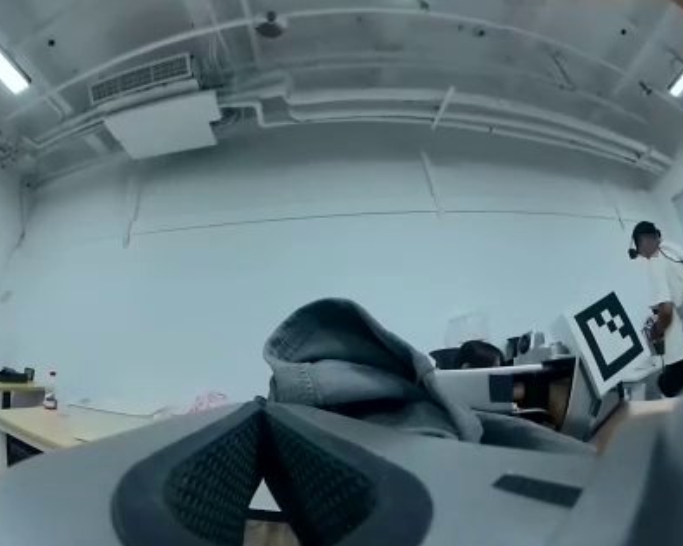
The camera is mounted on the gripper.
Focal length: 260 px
the surface at (x=83, y=78) depth from viewpoint (m) = 1.26
the surface at (x=187, y=168) depth (m) = 2.08
camera range to the surface at (x=125, y=68) (m) = 1.40
the surface at (x=251, y=80) distance from lens (m) = 1.65
real distance the surface at (x=215, y=384) to the surface at (x=251, y=80) (m) = 2.29
